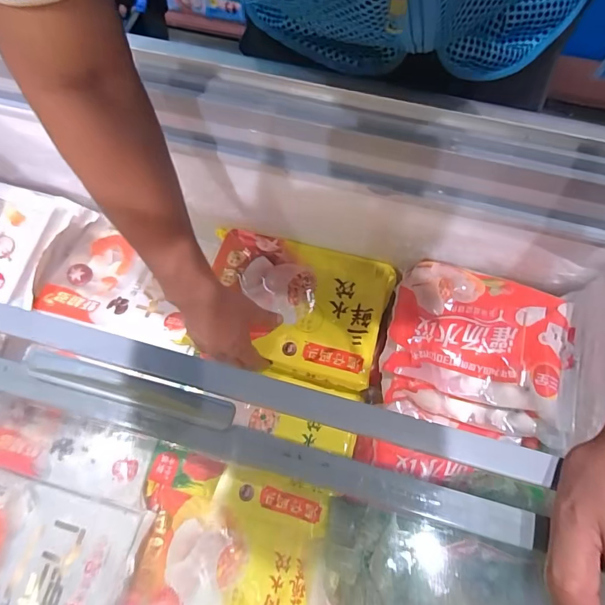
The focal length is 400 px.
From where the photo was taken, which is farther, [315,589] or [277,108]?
[315,589]

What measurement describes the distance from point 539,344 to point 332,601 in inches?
16.54

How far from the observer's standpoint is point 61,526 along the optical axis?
525 mm

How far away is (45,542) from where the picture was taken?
51.3 centimetres

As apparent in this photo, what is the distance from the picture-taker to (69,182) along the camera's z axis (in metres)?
0.680

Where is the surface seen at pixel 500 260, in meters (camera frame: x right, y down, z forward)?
(0.266, -0.057, 0.545)

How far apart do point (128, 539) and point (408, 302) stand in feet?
1.592

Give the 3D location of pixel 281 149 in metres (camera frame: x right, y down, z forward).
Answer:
(-0.024, -0.182, 0.480)

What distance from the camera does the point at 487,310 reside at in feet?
1.765

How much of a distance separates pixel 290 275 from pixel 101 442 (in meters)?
0.372

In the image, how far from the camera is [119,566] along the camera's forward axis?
514 mm

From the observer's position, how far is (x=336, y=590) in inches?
20.46

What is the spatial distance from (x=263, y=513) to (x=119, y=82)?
552 mm

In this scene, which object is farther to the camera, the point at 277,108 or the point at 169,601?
the point at 169,601

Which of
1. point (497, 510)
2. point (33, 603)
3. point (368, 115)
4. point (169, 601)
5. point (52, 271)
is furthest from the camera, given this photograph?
point (52, 271)

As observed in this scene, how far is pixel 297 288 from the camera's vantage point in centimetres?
62.0

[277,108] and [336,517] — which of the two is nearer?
[277,108]

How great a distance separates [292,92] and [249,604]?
65.0 cm

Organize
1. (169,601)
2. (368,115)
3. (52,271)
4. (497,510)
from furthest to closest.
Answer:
(52,271), (169,601), (368,115), (497,510)

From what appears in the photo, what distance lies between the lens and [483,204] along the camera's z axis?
0.470m

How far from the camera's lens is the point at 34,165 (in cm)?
65.7

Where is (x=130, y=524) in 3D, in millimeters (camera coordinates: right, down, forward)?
(-229, 294, 537)

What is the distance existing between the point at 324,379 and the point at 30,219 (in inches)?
19.47
